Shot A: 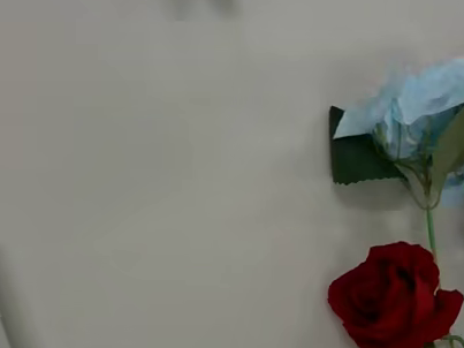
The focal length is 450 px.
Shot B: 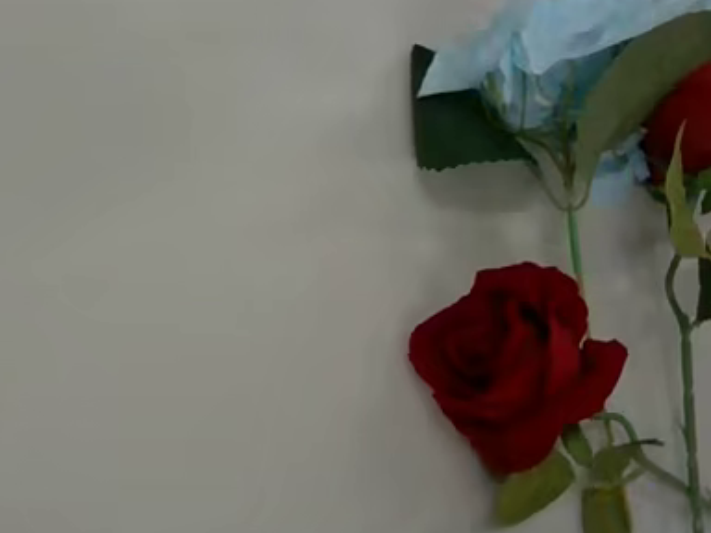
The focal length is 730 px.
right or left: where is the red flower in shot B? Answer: Right.
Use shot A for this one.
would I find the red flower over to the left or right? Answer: Right.
